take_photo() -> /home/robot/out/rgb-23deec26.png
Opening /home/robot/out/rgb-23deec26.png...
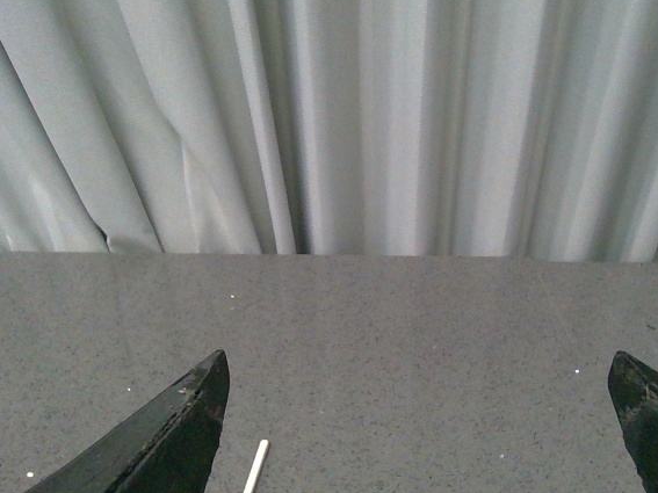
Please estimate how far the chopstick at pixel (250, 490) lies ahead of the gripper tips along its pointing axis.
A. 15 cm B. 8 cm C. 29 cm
A.
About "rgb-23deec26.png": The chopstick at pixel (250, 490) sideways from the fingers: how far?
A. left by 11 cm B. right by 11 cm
A.
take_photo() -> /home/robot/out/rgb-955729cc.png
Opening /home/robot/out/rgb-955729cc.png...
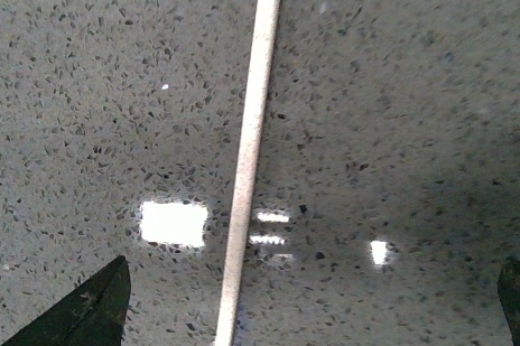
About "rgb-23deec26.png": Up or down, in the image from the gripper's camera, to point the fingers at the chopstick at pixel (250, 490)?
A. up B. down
B.
